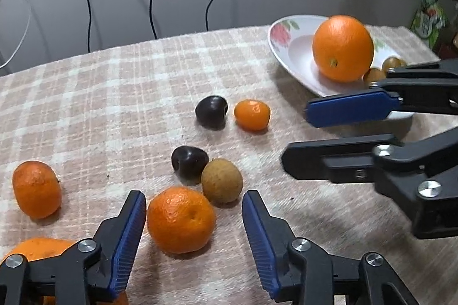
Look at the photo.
> Check whether the camera can see a mandarin. Reply YES or NO.
YES
> The brown round fruit at pixel <221, 186> is how far from the camera? Use inches. Round it. Reply in plain English. If something is missing from the image, reply absent.
Maybe 6 in.
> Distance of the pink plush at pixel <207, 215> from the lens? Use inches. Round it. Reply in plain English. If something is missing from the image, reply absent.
absent
> Give the pixel coordinates of the beige checked cloth. If something is missing from the image, reply absent.
<83, 103>
> Where in the image do you see a dark plum, and how far from the camera (in inches)? If something is missing from the image, reply absent.
<189, 161>, 6 in
